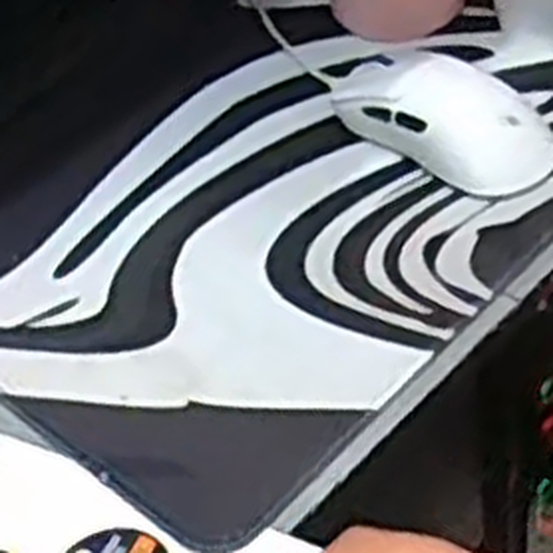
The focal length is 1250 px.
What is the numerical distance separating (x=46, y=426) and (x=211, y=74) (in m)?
0.244

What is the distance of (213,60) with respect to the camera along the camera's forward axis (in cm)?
69.5

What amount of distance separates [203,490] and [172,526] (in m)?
0.018

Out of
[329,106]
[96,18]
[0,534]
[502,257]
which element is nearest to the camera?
[0,534]

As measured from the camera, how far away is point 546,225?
1.884ft

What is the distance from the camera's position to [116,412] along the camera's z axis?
52.3cm

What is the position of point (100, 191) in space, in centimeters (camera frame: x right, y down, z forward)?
(-8.7, -4.2, 62.7)

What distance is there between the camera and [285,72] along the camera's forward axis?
66.8 cm

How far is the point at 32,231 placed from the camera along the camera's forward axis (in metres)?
0.628

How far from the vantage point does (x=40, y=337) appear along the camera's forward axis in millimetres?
561

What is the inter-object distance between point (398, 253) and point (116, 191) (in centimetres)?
15.1

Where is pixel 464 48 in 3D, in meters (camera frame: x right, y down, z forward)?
(0.102, -0.124, 0.671)

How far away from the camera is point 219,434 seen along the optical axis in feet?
1.668

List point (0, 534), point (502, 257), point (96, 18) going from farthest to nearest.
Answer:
point (96, 18), point (502, 257), point (0, 534)

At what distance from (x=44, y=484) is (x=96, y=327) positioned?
0.272 ft

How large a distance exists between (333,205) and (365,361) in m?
0.102

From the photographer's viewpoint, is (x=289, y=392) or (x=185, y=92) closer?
(x=289, y=392)

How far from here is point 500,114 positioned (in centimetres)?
58.4

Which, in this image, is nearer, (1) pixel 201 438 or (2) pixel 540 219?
(1) pixel 201 438

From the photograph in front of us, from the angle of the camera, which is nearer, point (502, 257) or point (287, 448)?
point (287, 448)

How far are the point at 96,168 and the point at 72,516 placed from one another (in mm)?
225

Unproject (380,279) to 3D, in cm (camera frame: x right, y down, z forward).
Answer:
(4.7, 0.1, 55.8)

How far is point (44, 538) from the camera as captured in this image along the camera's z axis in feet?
1.600
